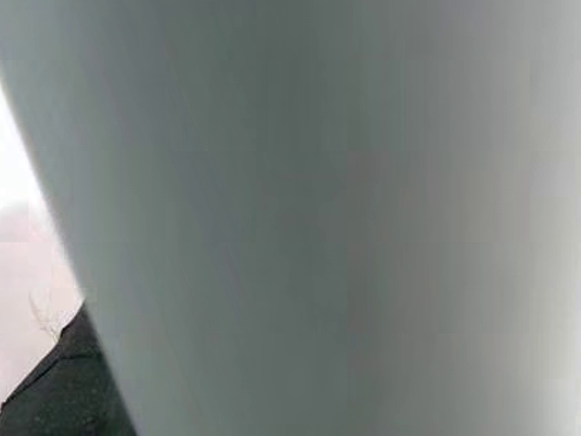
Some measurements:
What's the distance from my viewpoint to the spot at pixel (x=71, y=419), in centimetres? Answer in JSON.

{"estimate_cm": 6.0}

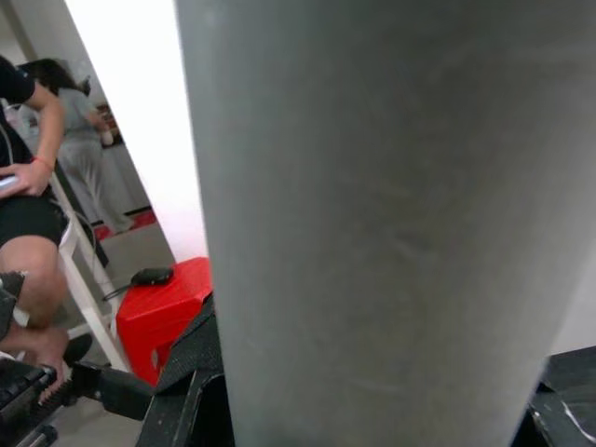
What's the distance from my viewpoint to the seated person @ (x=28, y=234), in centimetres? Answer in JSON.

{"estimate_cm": 84.9}

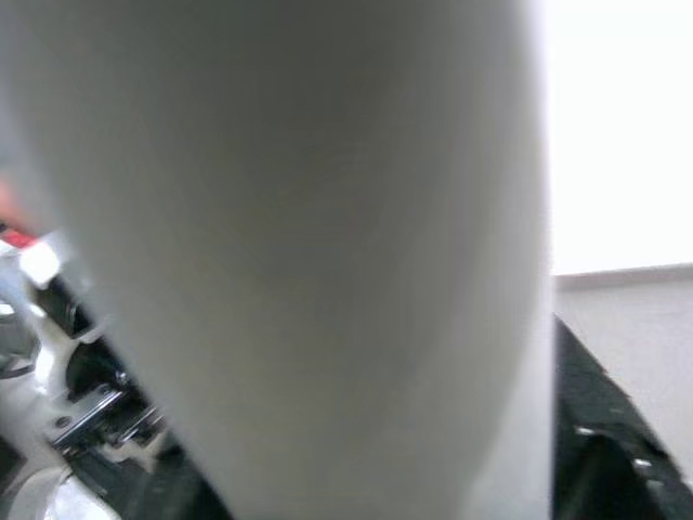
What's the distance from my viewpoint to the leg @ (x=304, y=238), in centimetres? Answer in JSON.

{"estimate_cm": 5.6}

